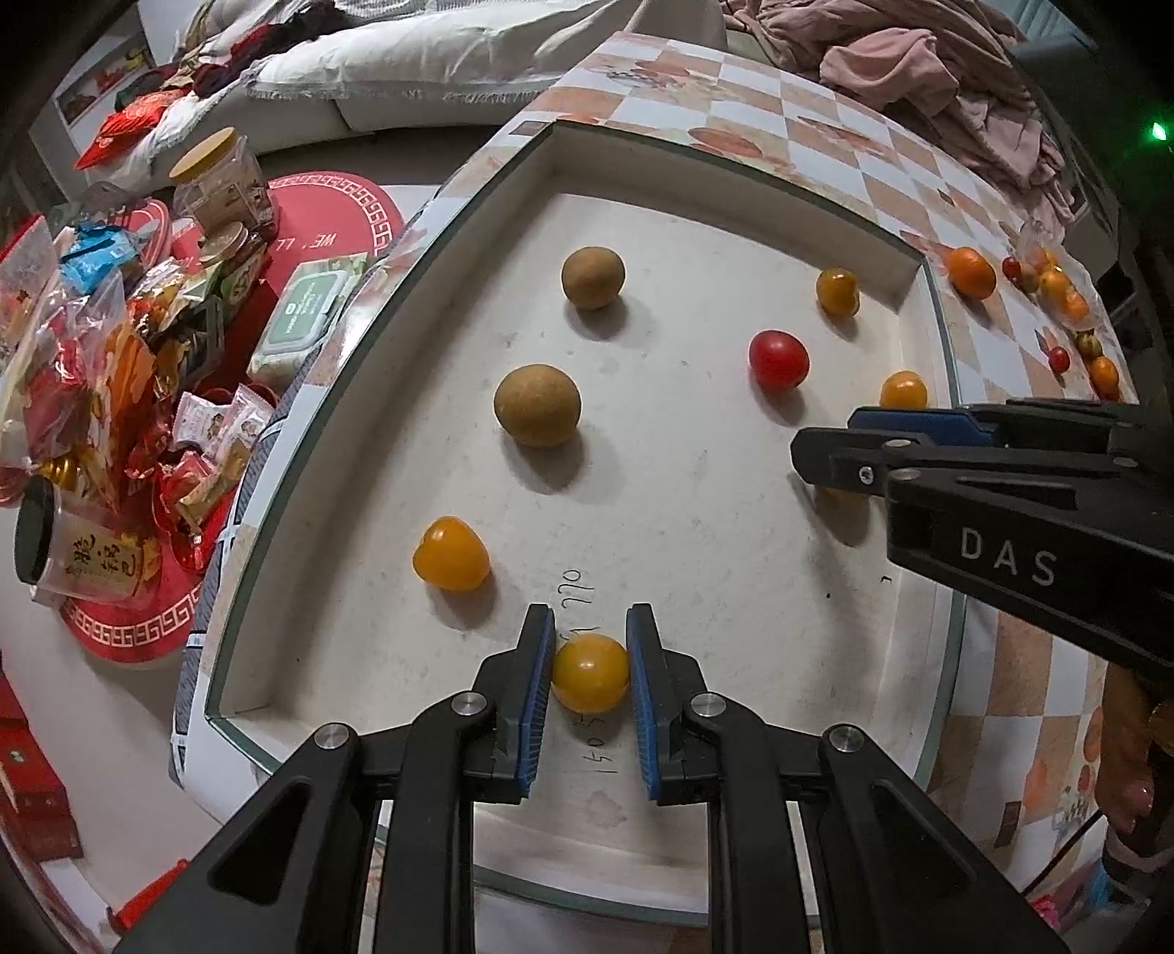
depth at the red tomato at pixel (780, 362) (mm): 146
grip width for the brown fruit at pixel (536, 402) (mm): 26
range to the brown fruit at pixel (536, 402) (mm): 128
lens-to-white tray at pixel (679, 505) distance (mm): 144
